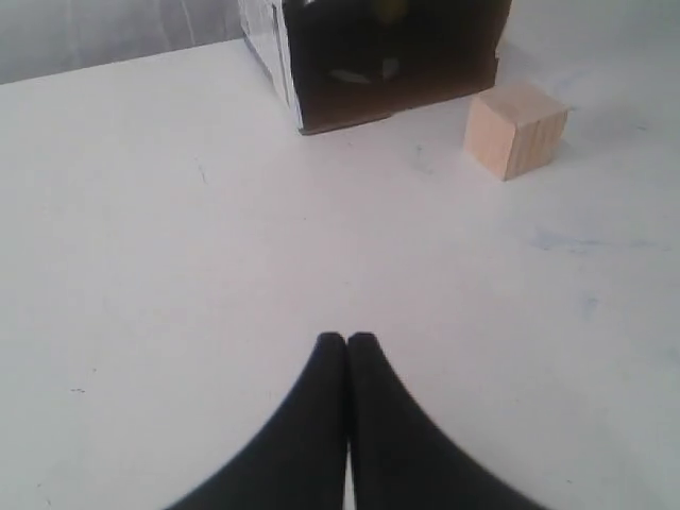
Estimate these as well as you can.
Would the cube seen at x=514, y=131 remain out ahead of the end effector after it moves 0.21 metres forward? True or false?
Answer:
True
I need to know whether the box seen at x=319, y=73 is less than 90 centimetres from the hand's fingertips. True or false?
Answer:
True
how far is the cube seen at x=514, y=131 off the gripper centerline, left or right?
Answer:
Best guess: 5.9 inches right.
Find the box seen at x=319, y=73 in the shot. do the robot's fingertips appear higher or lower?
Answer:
In the shot, the robot's fingertips appear lower than the box seen at x=319, y=73.
